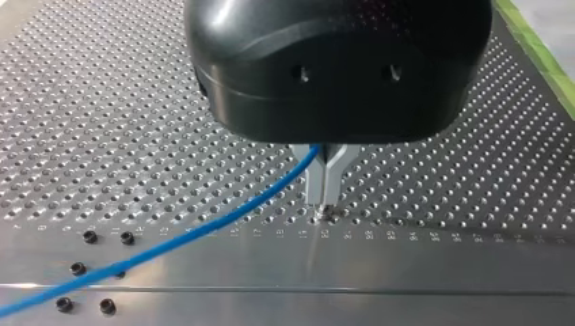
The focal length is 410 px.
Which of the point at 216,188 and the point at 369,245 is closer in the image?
the point at 369,245

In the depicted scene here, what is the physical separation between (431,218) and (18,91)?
1.549ft

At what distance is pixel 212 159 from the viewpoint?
0.42 m

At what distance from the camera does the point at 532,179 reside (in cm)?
43.7

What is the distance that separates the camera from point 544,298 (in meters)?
0.34

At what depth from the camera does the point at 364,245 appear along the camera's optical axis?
0.36 meters

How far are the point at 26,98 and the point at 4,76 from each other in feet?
0.19

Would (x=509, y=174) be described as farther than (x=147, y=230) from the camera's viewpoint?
Yes

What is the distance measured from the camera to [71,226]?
13.78 inches

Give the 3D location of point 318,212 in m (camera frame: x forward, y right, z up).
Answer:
(0.378, 0.024, -0.034)

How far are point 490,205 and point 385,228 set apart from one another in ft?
0.38

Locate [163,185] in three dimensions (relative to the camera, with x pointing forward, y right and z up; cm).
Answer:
(39.5, -12.3, -0.9)

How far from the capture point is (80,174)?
1.286 ft

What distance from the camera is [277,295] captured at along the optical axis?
12.63 inches

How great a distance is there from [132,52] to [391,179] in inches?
14.92

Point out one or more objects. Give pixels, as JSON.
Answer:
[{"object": "blue cable", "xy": [204, 227]}]

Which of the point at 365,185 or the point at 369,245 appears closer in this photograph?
the point at 369,245

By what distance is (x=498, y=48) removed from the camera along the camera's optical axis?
2.109 feet
